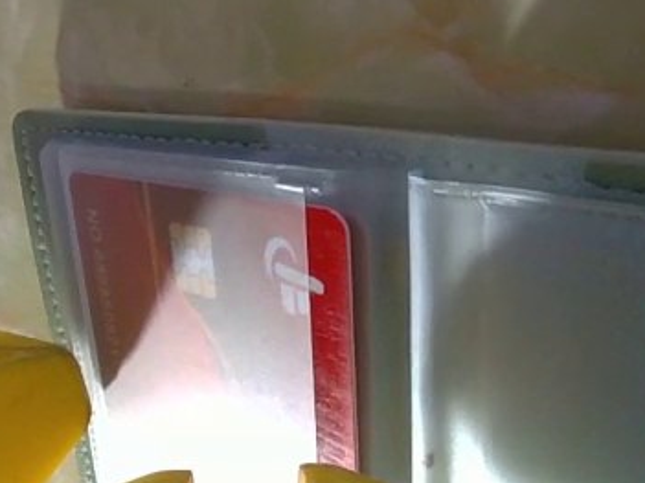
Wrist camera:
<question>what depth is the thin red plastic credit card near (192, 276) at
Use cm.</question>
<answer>10.4cm.</answer>
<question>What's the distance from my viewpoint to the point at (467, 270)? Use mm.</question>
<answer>83mm.</answer>
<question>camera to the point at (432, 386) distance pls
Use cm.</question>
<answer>8.9cm.</answer>
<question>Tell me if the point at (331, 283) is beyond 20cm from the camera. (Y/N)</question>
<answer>N.</answer>
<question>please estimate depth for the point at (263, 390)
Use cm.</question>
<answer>10.3cm.</answer>
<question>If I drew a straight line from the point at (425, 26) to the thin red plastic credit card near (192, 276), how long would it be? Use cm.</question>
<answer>4.8cm.</answer>
